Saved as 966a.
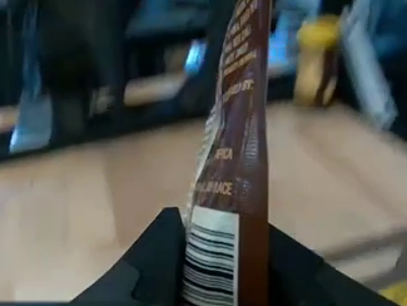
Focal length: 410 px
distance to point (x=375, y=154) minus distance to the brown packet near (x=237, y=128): 387mm
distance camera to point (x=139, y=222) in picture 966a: 389mm
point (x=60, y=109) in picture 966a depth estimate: 505mm
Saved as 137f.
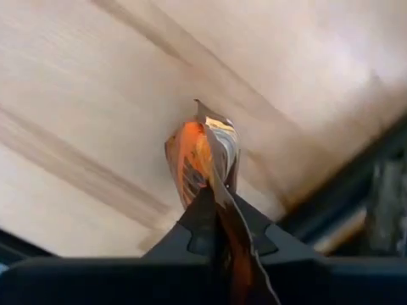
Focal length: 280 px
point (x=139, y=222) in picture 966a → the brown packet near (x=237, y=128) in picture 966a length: 324mm
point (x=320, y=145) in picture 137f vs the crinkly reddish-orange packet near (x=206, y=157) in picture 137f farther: point (x=320, y=145) in picture 137f
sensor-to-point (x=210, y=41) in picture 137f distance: 141mm
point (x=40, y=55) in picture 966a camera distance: 451mm
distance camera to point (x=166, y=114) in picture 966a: 550mm
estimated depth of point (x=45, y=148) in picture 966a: 510mm
